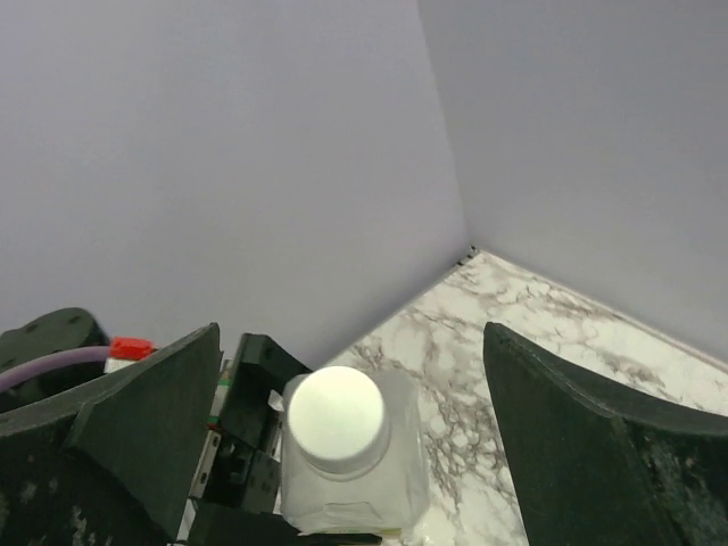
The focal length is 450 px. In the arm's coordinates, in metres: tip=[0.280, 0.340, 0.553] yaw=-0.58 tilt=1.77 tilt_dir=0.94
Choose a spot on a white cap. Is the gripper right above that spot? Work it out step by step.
White cap: at (337, 412)
Where the gripper would land: (389, 427)
Offset right in the picture: about -0.017 m
Offset up in the picture: about 0.001 m
Picture right, in the arm's axes = (cos(yaw), sin(yaw)) = (cos(-0.58), sin(-0.58)) = (0.836, -0.548)
Picture up, in the arm's axes = (-sin(yaw), cos(yaw)) = (0.548, 0.836)
Move = offset right * picture right + offset up * picture up = -0.017 * (0.836, -0.548) + 0.001 * (0.548, 0.836) = (-0.014, 0.010) m
New position = tip + move = (0.280, 0.340) + (-0.014, 0.010) = (0.266, 0.350) m
Distance to move = sqrt((-0.014)^2 + 0.010^2) = 0.017 m
Lined up (within 0.02 m)? 0.017 < 0.02, so yes
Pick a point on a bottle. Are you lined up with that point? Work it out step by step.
Bottle: at (353, 457)
Where the gripper would land: (389, 427)
Offset right in the picture: about -0.014 m
Offset up in the picture: about -0.013 m
Picture right, in the arm's axes = (cos(yaw), sin(yaw)) = (cos(-0.58), sin(-0.58)) = (0.836, -0.548)
Picture up, in the arm's axes = (-sin(yaw), cos(yaw)) = (0.548, 0.836)
Move = offset right * picture right + offset up * picture up = -0.014 * (0.836, -0.548) + (-0.013) * (0.548, 0.836) = (-0.019, -0.003) m
New position = tip + move = (0.280, 0.340) + (-0.019, -0.003) = (0.261, 0.337) m
Distance to move = sqrt((-0.019)^2 + (-0.003)^2) = 0.019 m
Lined up (within 0.02 m)? 0.019 < 0.02, so yes
